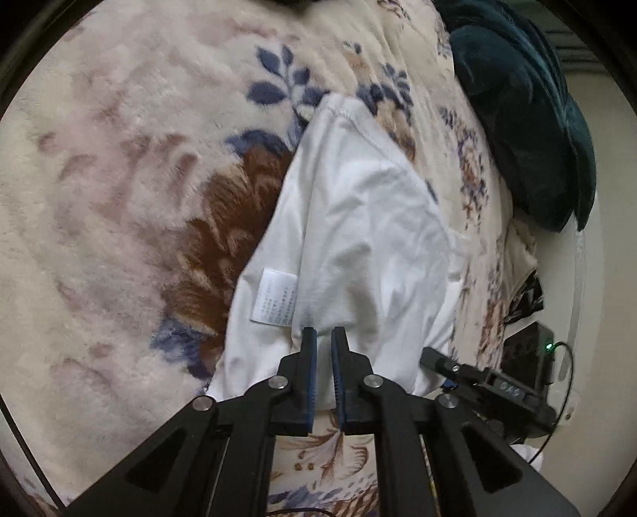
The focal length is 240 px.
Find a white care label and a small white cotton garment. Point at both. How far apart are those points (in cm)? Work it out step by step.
White care label: pixel (275, 296), depth ≈ 11.8 cm
Small white cotton garment: pixel (358, 238), depth ≈ 12.6 cm
Gap across the image ≈ 5.3 cm
Depth gap = 12.6 - 11.8 = 0.8 cm
Total distance = sqrt(gap across the image^2 + depth gap^2) = sqrt(5.3^2 + 0.8^2) = 5.4 cm
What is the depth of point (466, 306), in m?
0.36
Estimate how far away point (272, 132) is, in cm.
12.7
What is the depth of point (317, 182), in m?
0.12
